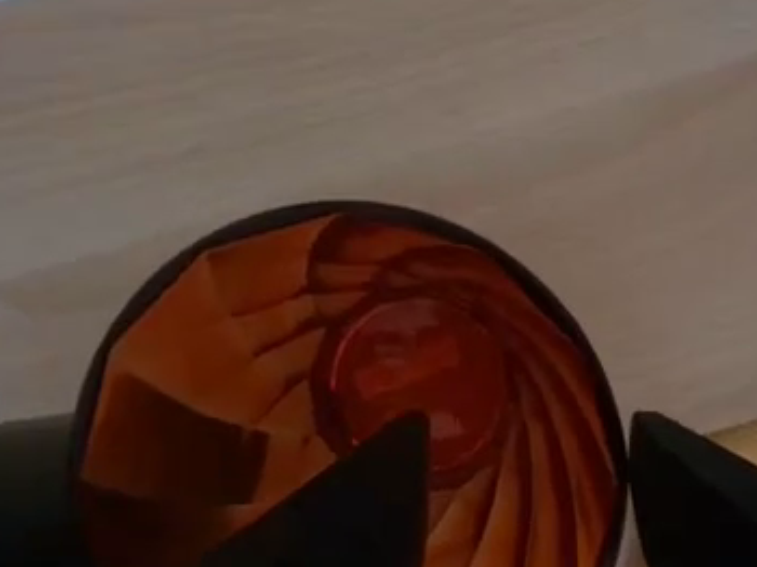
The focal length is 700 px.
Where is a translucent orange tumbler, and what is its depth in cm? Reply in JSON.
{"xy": [280, 366], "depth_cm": 12.5}
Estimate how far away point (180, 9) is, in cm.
22.2
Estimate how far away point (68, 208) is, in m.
0.228
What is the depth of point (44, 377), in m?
0.232
